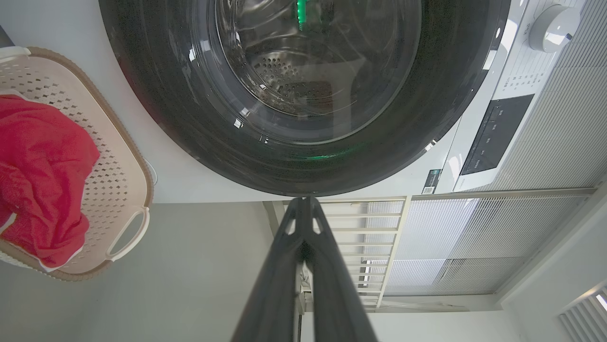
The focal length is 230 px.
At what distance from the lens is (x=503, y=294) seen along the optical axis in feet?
8.95

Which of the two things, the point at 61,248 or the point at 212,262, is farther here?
the point at 212,262

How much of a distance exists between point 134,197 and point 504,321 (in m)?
3.83

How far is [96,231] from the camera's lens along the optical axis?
406 millimetres

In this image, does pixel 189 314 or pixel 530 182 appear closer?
pixel 189 314

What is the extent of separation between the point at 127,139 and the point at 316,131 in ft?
1.15

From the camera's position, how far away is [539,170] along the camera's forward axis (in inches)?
64.52

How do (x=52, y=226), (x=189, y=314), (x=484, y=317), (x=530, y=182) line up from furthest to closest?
1. (x=484, y=317)
2. (x=530, y=182)
3. (x=189, y=314)
4. (x=52, y=226)

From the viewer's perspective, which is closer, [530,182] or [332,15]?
[332,15]

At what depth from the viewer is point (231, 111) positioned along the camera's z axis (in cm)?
39.6

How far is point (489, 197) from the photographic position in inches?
70.39

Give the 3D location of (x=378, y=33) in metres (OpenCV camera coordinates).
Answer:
(0.103, -0.217, 0.323)

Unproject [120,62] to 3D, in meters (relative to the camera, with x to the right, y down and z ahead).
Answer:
(-0.260, -0.172, 0.308)

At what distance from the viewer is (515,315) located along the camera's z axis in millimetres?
2592

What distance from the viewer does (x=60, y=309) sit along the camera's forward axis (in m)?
0.41

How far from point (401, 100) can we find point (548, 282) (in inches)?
118.69

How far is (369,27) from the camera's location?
0.32 meters

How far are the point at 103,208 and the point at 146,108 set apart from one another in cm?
24.3

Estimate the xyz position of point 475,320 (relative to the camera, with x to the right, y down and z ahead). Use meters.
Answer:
(2.070, 1.649, 2.738)

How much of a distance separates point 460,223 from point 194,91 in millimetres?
2301

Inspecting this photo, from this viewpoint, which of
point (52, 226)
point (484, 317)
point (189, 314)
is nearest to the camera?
point (52, 226)

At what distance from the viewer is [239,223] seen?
1319 millimetres

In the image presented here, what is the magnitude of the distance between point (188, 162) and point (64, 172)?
0.635 feet
